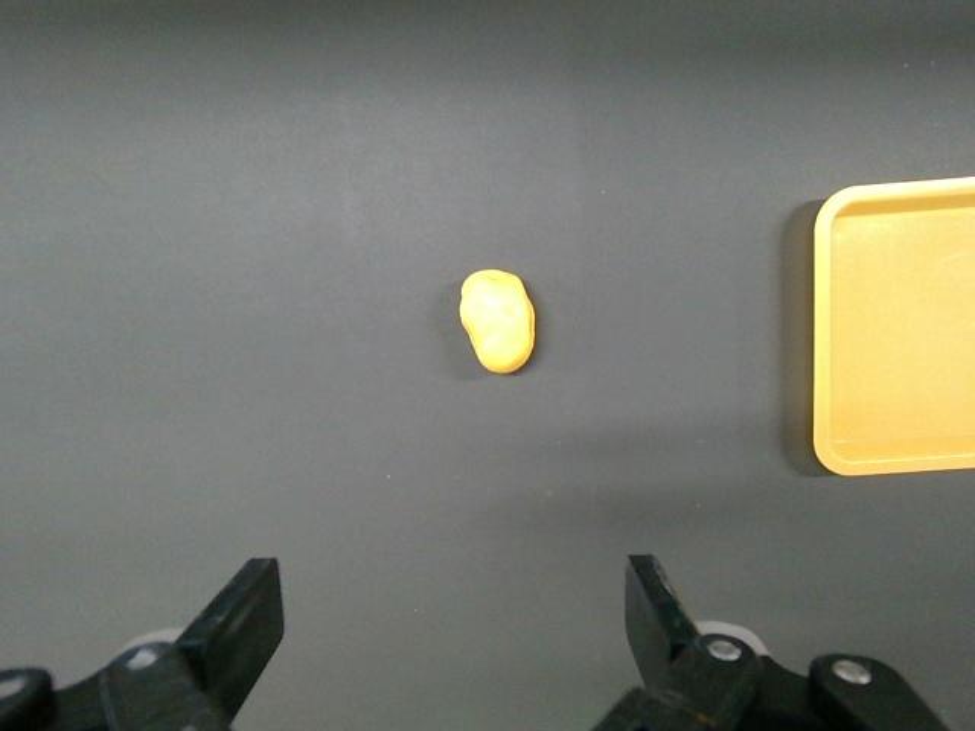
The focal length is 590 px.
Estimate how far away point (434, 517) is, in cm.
58.3
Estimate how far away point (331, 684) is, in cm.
60.9
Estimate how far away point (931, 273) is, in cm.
54.4
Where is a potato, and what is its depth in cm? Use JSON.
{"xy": [495, 305], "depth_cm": 51.3}
